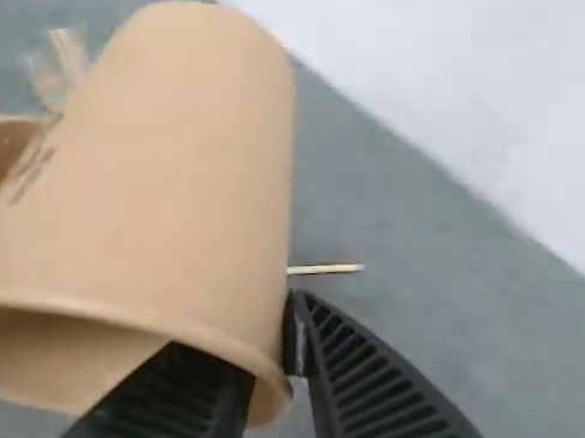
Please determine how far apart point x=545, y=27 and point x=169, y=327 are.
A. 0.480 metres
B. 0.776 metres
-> A
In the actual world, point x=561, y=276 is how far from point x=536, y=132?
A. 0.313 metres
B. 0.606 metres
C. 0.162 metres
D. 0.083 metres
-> C
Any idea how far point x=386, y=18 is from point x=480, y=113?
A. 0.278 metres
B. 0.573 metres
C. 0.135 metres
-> C
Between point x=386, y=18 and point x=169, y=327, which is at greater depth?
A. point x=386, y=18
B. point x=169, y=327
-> A
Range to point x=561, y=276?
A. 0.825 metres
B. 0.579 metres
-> B
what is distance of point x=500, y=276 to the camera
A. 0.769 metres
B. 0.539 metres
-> B
